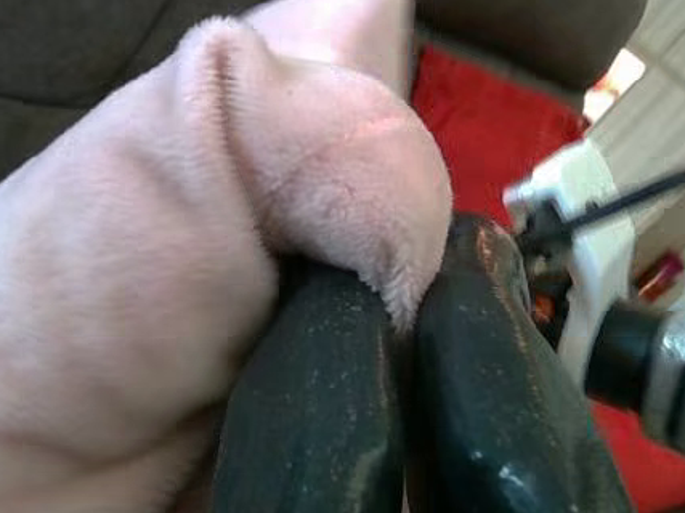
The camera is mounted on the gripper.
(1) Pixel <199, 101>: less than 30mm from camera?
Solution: No.
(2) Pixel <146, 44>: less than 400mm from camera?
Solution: No.
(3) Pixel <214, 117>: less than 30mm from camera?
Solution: No.
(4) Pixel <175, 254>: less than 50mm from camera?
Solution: No.
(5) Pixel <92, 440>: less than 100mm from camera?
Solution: Yes.
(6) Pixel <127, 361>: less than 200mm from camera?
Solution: Yes.
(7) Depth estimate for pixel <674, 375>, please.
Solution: 271mm from the camera.
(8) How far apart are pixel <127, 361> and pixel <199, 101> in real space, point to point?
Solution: They're about 28mm apart.
